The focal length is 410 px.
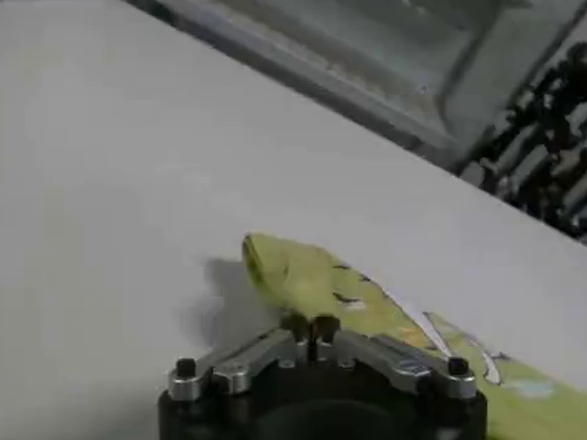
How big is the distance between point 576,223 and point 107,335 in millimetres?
1460

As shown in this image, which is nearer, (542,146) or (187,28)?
(542,146)

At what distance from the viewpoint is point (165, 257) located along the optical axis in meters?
0.25

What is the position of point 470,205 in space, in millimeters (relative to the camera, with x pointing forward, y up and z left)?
(566, 20, -242)

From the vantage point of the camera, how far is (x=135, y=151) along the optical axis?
1.056 ft

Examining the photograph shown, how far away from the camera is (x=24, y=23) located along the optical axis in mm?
396

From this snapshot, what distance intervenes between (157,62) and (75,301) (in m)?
0.34

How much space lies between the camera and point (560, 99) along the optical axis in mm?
1105

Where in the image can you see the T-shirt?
(314,277)

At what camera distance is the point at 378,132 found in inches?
54.05

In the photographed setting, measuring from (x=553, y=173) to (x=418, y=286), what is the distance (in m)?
0.93

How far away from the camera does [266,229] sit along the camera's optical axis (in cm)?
32.1

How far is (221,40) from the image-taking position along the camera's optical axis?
1.34m

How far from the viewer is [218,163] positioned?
1.191 ft

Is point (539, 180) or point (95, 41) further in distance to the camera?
point (539, 180)

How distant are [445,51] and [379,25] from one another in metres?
0.22

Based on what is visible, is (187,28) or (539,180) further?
(187,28)

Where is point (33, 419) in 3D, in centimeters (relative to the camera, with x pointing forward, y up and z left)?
(15.9, -7.9, 10.4)
